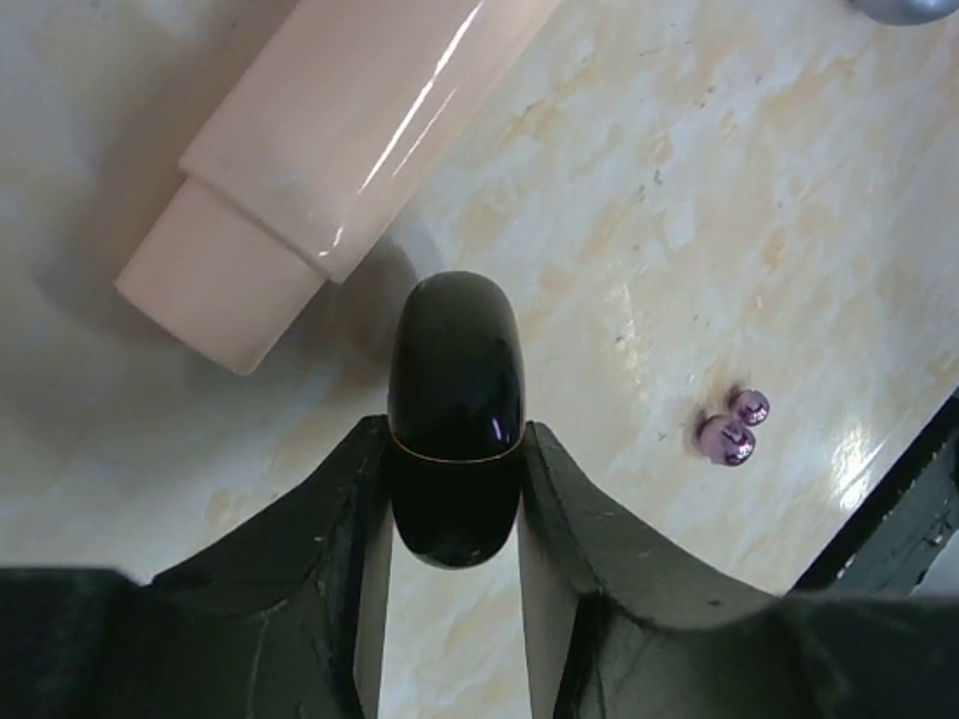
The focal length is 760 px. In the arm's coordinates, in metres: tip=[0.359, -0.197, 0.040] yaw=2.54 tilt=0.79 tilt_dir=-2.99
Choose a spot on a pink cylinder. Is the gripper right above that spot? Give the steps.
Pink cylinder: at (380, 84)
Going straight down, the gripper lands at: (384, 399)
Offset right in the picture ≈ -0.018 m
Offset up in the picture ≈ 0.067 m
Picture right, in the arm's axes = (cos(yaw), sin(yaw)) = (cos(2.54), sin(2.54)) = (-0.824, 0.566)
Picture up, in the arm's axes = (-sin(yaw), cos(yaw)) = (-0.566, -0.824)
Move = offset right × picture right + offset up × picture up = -0.018 × (-0.824, 0.566) + 0.067 × (-0.566, -0.824) = (-0.023, -0.065) m
New position = tip + move = (0.359, -0.197) + (-0.023, -0.065) = (0.336, -0.262) m
Distance to move = √((-0.023)² + (-0.065)²) = 0.069 m
Lined up (within 0.02 m)? 0.069 ≥ 0.02, so no
